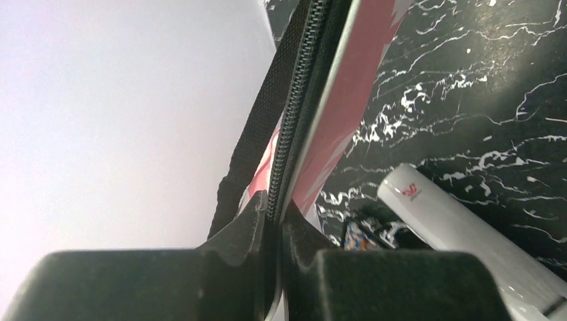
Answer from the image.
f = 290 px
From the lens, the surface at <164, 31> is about 600 mm away.
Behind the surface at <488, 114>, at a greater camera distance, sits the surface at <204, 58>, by 306 mm.
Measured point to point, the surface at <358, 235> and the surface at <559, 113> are 327 mm apart.
